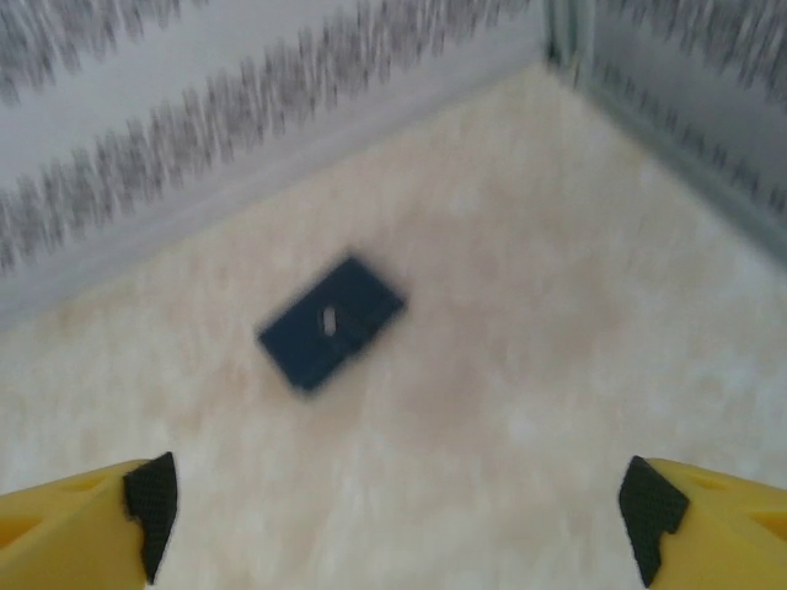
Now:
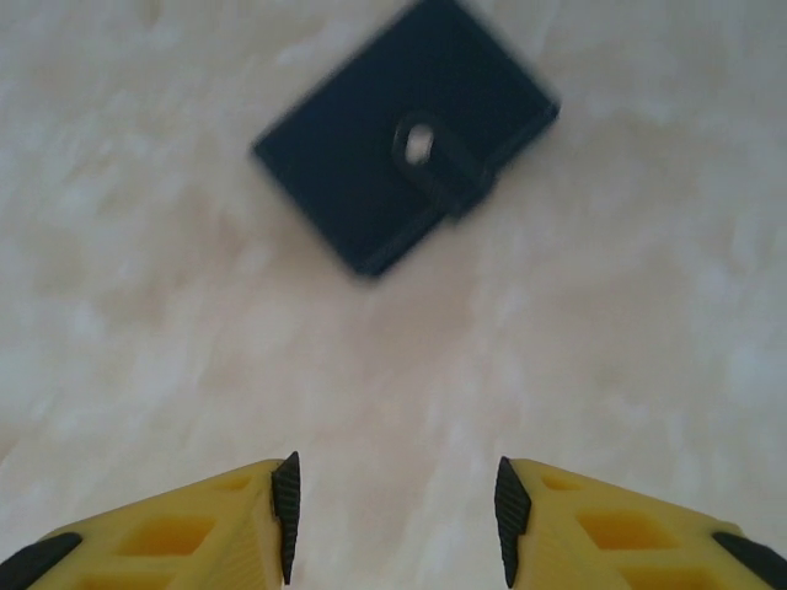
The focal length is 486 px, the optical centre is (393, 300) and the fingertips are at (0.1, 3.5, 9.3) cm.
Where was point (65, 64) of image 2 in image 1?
[180, 305]
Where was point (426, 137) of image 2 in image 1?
[332, 315]
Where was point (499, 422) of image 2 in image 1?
[372, 475]
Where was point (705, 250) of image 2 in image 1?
[491, 365]
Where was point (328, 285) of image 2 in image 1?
[288, 404]
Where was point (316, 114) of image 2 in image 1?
[288, 316]
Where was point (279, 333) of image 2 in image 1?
[259, 432]
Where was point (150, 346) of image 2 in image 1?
[191, 444]
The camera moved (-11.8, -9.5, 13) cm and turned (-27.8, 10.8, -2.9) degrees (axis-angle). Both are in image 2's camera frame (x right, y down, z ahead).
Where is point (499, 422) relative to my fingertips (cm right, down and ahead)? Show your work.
Same point in image 1: (372, 475)
Lens distortion: small
Without the rotation = (372, 475) rotated by (27.8, -10.8, 2.9) degrees = (277, 229)
Shift in x = 277 − 499 = -222 px
Pixels from centre = 277 − 393 = -116 px
Depth = (focal length × move right − pixels from centre × move ahead) ÷ shift = (486 × (-11.8) − (-116) × 13) ÷ (-222) = (-5734.8 − (-1508)) ÷ (-222) = -4226.8 ÷ (-222) = 19.0 cm
Right of the camera = (x − centre x) × depth ÷ focal length = (499 − 393) × 19.0 ÷ 486 = 4.1 cm
Down from the camera = (y − centre y) × depth ÷ focal length = (422 − 300) × 19.0 ÷ 486 = 4.8 cm
Offset = (right, down, depth) − fingertips = (4.1, 4.8, 19.0) − (0.1, 3.5, 9.3) = (4.0, 1.3, 9.7) cm
If I closed now, would that point be between the fingertips? no
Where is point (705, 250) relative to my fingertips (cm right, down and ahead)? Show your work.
Same point in image 1: (491, 365)
Lens distortion: small
Without the rotation = (491, 365) rotated by (27.8, -10.8, 2.9) degrees = (402, 125)
Shift in x = 402 − 705 = -303 px
Pixels from centre = 402 − 393 = 9 px
Depth = (focal length × move right − pixels from centre × move ahead) ÷ shift = (486 × (-11.8) − 9 × 13) ÷ (-303) = (-5734.8 − 117) ÷ (-303) = -5851.8 ÷ (-303) = 19.3 cm
Right of the camera = (x − centre x) × depth ÷ focal length = (705 − 393) × 19.3 ÷ 486 = 12.4 cm
Down from the camera = (y − centre y) × depth ÷ focal length = (250 − 300) × 19.3 ÷ 486 = -2.0 cm
Offset = (right, down, depth) − fingertips = (12.4, -2.0, 19.3) − (0.1, 3.5, 9.3) = (12.3, -5.5, 10.0) cm
If I closed now, would that point be between the fingertips? no
